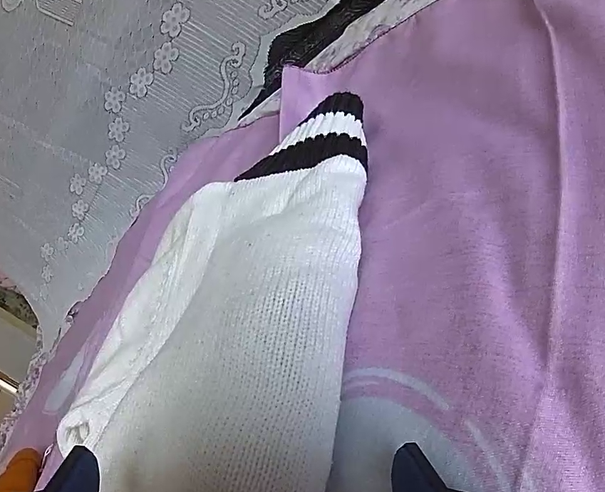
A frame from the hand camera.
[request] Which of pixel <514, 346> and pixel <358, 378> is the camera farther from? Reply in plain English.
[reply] Between pixel <514, 346> and pixel <358, 378>, the object deeper in the scene is pixel <358, 378>.
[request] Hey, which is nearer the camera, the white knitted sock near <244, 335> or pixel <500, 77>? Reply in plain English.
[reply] Looking at the white knitted sock near <244, 335> and pixel <500, 77>, the camera sits closer to the white knitted sock near <244, 335>.
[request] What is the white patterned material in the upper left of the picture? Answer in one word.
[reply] Lace
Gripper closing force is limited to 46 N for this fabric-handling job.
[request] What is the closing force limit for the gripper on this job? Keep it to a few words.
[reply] 46 N
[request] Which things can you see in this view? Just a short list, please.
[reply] White knitted garment with black stripes, purple cloth, white lace fabric, gripper tips
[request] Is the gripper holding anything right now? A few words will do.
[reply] Nothing, it looks open
